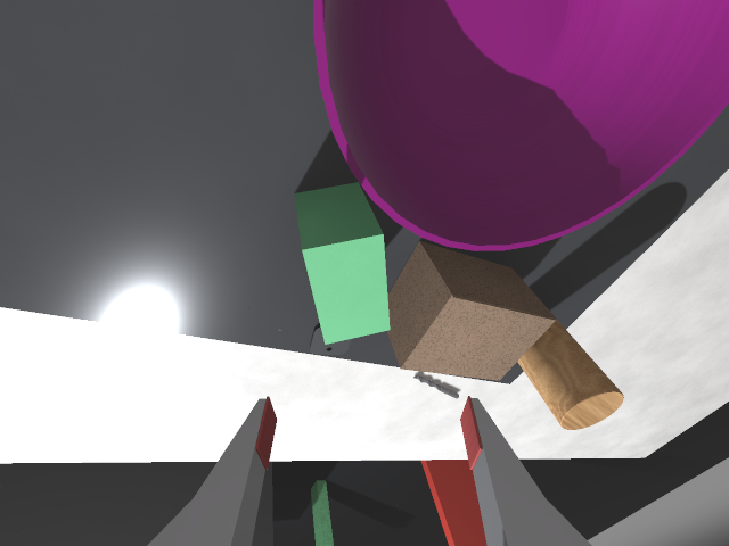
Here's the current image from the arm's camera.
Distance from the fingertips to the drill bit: 22 cm.
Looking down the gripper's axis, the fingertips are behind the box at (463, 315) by 7 cm.
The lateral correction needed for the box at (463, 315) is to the right.
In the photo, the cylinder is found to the right of the gripper.
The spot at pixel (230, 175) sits 13 cm from the gripper's fingertips.
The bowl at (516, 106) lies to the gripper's right.
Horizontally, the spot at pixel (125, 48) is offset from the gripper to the left.
